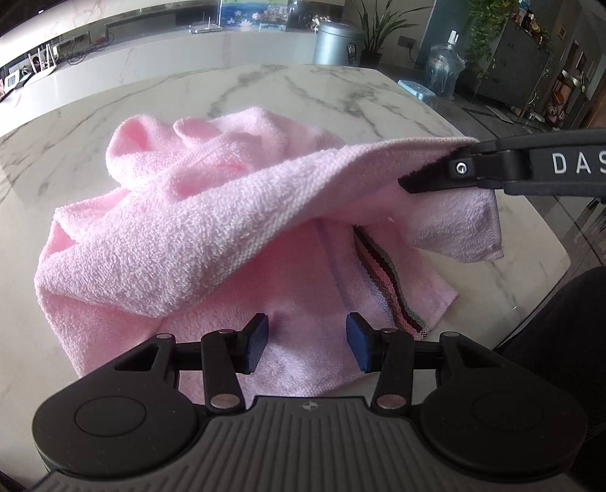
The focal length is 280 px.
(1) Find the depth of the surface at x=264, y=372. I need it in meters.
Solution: Roughly 0.152 m from the viewpoint.
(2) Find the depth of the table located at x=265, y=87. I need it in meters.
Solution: Roughly 0.392 m from the viewpoint.
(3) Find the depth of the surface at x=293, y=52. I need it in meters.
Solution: Roughly 1.269 m from the viewpoint.
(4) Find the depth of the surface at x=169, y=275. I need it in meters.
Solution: Roughly 0.102 m from the viewpoint.
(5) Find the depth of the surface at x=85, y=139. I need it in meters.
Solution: Roughly 0.264 m from the viewpoint.
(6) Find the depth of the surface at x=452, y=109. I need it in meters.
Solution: Roughly 1.725 m from the viewpoint.
